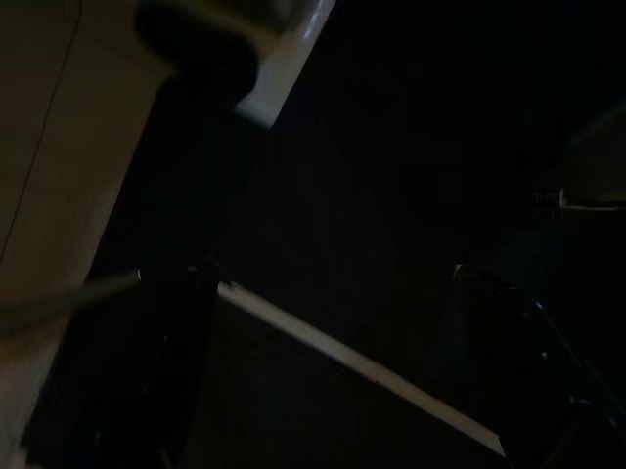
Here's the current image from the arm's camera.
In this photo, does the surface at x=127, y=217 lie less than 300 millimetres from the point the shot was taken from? No.
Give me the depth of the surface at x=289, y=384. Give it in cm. 64.8 centimetres from the camera.
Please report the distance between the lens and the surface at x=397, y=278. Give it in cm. 60.6 centimetres.
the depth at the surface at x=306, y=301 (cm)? Its depth is about 62.6 centimetres.
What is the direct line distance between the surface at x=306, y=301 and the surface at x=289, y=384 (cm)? I get 14.4 centimetres.
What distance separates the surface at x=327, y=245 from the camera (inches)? 24.1 inches or so.
